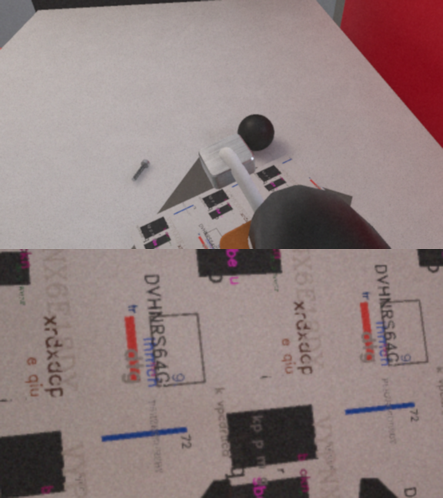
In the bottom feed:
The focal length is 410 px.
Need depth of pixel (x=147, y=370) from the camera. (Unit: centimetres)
I'd say 17cm.
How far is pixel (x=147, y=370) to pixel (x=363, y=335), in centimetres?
10cm or so.
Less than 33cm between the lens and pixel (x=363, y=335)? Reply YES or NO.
YES
